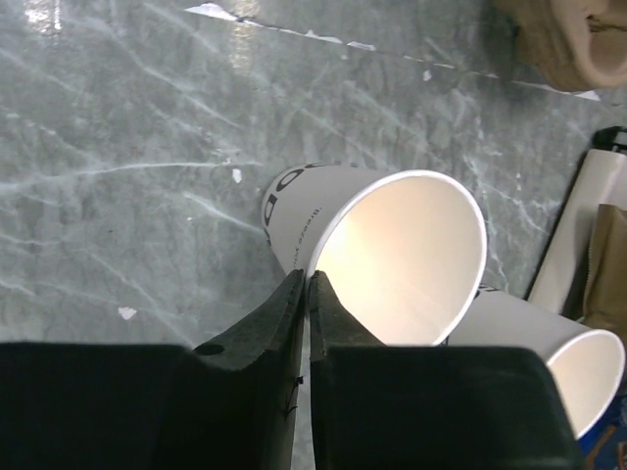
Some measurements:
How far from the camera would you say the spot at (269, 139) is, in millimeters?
232 mm
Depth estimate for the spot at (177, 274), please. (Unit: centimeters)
23.7 cm
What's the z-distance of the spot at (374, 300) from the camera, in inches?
7.8 in
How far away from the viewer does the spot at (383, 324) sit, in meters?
0.189 m
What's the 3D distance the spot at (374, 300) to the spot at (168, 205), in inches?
5.1 in
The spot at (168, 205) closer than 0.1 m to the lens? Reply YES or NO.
NO
